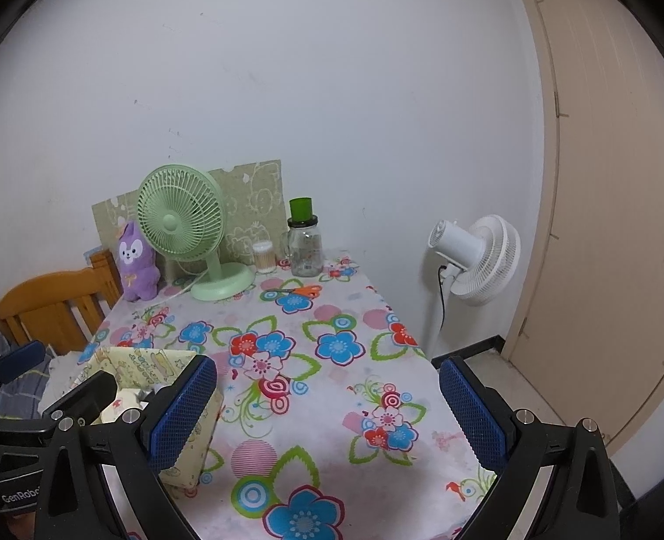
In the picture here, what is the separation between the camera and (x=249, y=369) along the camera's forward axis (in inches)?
15.38

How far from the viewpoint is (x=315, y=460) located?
25.3cm

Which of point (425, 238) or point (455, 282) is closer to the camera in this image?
point (455, 282)

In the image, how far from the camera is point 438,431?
271 millimetres

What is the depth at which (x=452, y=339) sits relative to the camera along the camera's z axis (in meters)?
1.141

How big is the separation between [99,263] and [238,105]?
59.9 cm

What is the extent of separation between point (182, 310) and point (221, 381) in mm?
269

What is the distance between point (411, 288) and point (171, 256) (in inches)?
30.32

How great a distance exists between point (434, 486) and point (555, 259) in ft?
3.541

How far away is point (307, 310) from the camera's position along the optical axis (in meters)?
0.531

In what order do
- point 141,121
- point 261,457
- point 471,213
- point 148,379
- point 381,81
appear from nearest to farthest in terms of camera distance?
point 261,457
point 148,379
point 141,121
point 381,81
point 471,213

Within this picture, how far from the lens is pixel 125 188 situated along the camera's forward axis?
568 mm

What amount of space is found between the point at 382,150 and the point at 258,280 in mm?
497

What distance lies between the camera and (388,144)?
2.307 feet

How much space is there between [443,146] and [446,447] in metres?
0.804

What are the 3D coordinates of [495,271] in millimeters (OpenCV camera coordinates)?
(428, -1, 612)

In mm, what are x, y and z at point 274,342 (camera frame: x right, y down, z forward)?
(-100, 125, 447)

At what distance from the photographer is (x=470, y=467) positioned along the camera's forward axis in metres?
0.215

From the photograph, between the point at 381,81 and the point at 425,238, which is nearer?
the point at 381,81

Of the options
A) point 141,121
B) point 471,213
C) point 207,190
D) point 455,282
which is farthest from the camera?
point 471,213

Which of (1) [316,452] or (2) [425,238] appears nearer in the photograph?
(1) [316,452]

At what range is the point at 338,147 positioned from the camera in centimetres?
67.9

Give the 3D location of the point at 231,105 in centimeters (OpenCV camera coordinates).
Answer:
(-25.4, -42.5, 56.2)
